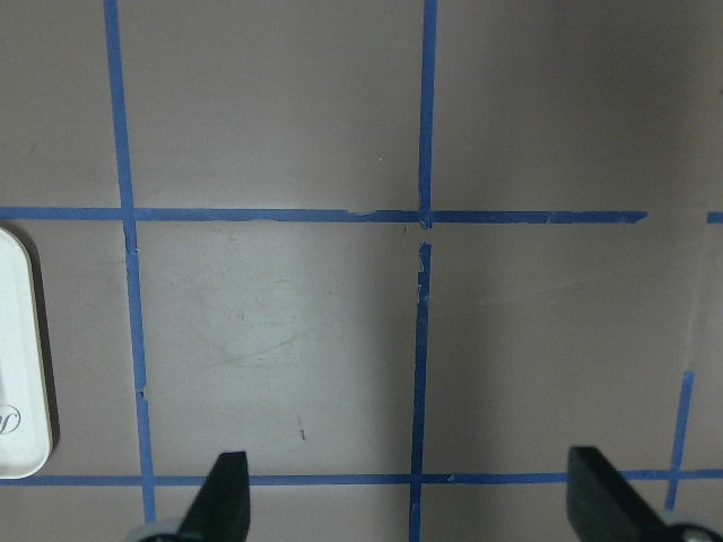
i need the depth for point (68, 79)
a: 40 centimeters b: 66 centimeters
Answer: a
For the log: distance between point (68, 79) and point (182, 153)?
a: 10 centimeters b: 5 centimeters c: 2 centimeters d: 21 centimeters
Answer: a
Find the distance between point (182, 153) and the camera.
a: 84 centimeters b: 41 centimeters c: 29 centimeters d: 59 centimeters
Answer: b
Where along the depth axis is point (315, 313), counting from the camera?
a: 12 centimeters b: 44 centimeters c: 23 centimeters
Answer: b
